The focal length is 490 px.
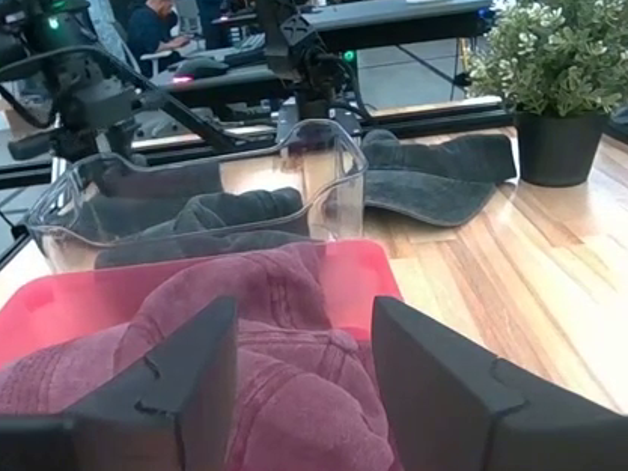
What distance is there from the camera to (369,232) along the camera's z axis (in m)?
0.49

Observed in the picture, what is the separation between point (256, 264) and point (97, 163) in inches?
10.74

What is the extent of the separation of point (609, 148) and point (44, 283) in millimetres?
627

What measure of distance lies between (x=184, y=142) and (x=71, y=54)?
1.068 feet

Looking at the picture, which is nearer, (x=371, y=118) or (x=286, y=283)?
(x=286, y=283)

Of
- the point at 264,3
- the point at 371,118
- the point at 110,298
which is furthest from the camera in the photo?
the point at 371,118

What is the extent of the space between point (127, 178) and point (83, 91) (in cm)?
10.8

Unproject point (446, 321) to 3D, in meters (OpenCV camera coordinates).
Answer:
(0.093, 0.061, 0.357)

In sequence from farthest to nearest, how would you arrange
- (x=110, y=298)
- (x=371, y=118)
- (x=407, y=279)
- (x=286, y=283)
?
(x=371, y=118) > (x=407, y=279) > (x=110, y=298) > (x=286, y=283)

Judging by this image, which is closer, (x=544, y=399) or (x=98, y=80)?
(x=544, y=399)

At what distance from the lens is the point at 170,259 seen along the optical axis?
1.058 feet

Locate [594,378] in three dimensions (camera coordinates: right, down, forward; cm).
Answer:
(16.3, 8.4, 30.1)

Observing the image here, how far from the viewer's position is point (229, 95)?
103.7 centimetres

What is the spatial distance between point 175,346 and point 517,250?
404 millimetres

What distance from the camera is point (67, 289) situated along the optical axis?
0.32 meters

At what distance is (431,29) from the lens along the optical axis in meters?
1.01

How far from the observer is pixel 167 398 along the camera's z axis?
6.0cm

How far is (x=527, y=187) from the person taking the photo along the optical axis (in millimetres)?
541

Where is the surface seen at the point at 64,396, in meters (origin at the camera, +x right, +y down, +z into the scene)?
(-0.112, 0.072, 0.207)

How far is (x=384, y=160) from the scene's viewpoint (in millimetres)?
538

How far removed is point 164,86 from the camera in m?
1.03

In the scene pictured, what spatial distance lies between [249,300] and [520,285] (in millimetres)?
233

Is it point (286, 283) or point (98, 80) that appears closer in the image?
point (286, 283)
